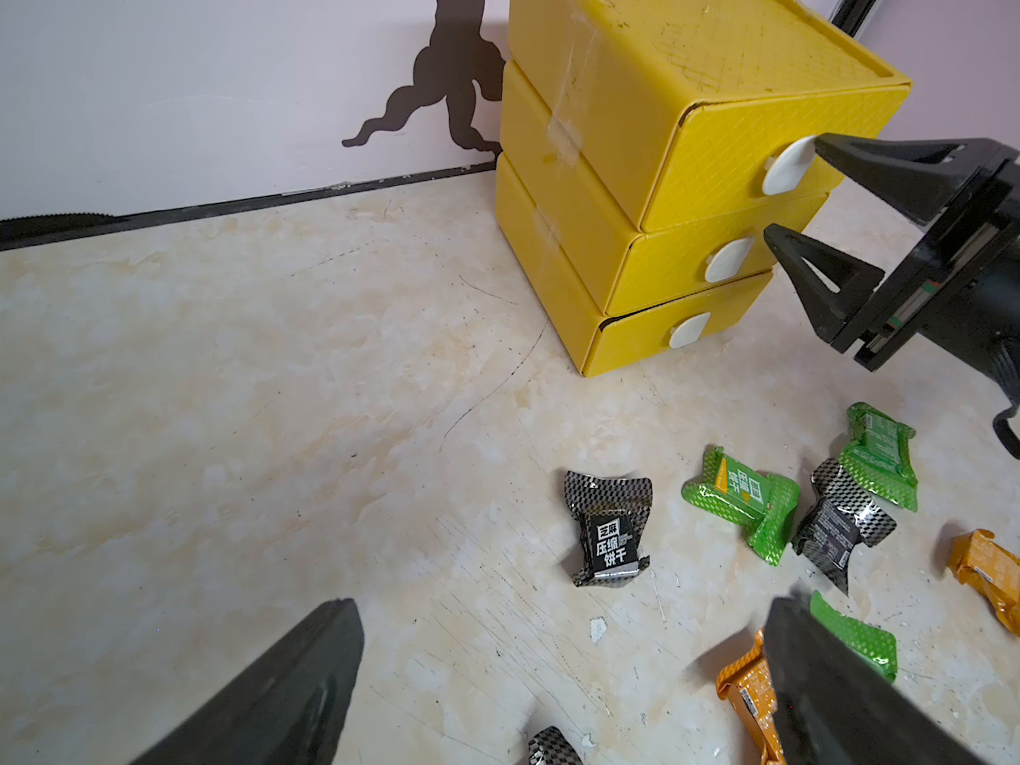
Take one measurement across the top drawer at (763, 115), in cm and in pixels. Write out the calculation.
Real size ≈ 21.5 cm
Endpoints: (552, 115), (891, 115)
Size in pixels = 891 - 552 = 339 px
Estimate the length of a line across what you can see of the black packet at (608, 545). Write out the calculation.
Real size ≈ 7.2 cm
Endpoints: (608, 478), (608, 585)
Size in pixels = 585 - 478 = 107 px
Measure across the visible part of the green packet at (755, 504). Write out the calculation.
Real size ≈ 7.8 cm
Endpoints: (703, 471), (791, 528)
Size in pixels = sqrt((791 - 703)^2 + (528 - 471)^2) = 105 px
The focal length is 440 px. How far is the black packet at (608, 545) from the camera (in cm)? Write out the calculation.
Distance from the camera = focal length * real size / size in pixels = 440 * 7.2 / 107 = 29.6 cm
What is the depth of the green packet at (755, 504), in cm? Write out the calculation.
Distance from the camera = focal length * real size / size in pixels = 440 * 7.8 / 105 = 32.7 cm
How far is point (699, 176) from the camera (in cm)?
24.4
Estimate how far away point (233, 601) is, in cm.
25.7
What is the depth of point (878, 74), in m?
0.270
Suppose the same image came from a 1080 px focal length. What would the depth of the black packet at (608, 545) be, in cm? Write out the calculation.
Distance from the camera = focal length * real size / size in pixels = 1080 * 7.2 / 107 = 72.7 cm
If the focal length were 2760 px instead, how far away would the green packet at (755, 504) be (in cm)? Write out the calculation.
Distance from the camera = focal length * real size / size in pixels = 2760 * 7.8 / 105 = 205.0 cm
